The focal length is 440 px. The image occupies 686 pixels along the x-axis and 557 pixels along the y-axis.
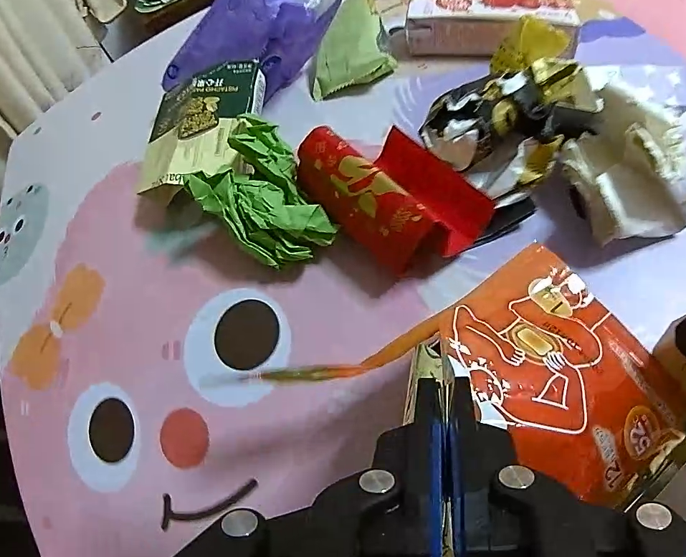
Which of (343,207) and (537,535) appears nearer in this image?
(537,535)

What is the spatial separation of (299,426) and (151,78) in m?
0.39

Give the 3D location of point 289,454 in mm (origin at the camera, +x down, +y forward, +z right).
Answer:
(89, 214, -30)

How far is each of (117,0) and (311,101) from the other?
0.88 metres

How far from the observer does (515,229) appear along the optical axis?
0.24 metres

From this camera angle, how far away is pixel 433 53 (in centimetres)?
32.8

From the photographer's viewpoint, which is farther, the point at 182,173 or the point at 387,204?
the point at 182,173

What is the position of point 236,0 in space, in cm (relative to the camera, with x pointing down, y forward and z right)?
(-20.4, 27.7, -9.1)

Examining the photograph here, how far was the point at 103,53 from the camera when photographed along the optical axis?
0.78 meters

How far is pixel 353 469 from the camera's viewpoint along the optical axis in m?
0.20

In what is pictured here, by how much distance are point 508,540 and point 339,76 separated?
1.064 ft

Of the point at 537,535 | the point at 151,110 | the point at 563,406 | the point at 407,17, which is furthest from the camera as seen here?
the point at 151,110

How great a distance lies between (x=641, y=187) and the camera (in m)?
0.20

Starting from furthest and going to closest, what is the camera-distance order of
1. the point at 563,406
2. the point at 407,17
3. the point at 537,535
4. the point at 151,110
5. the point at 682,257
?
the point at 151,110 > the point at 407,17 > the point at 682,257 > the point at 563,406 > the point at 537,535

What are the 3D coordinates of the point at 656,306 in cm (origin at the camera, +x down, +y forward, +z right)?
(1.6, 20.1, 17.3)

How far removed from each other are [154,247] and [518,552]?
0.962ft

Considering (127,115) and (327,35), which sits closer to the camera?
(327,35)

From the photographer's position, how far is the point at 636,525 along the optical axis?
0.180ft

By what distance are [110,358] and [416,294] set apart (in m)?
0.20

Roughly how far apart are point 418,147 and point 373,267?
0.241ft

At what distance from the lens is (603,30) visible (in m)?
0.32

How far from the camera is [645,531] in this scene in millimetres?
53

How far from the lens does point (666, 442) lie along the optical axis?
12.2 cm
